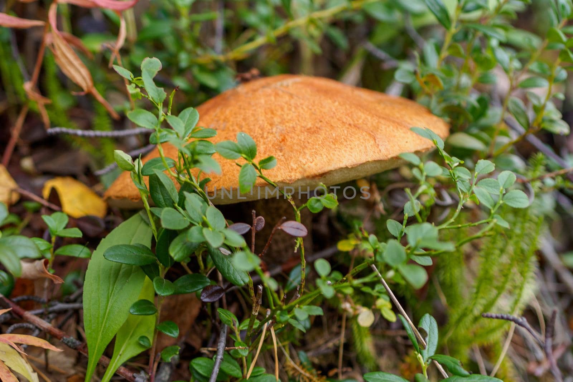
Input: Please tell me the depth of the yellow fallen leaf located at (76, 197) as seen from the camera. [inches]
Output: 9.1in
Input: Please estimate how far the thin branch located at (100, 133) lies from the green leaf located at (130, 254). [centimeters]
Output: 8.7cm
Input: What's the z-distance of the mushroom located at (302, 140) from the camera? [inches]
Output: 6.5in
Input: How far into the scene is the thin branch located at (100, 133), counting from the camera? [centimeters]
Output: 22.1cm
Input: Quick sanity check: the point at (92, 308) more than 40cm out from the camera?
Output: no
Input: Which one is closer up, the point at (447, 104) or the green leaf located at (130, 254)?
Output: the green leaf located at (130, 254)
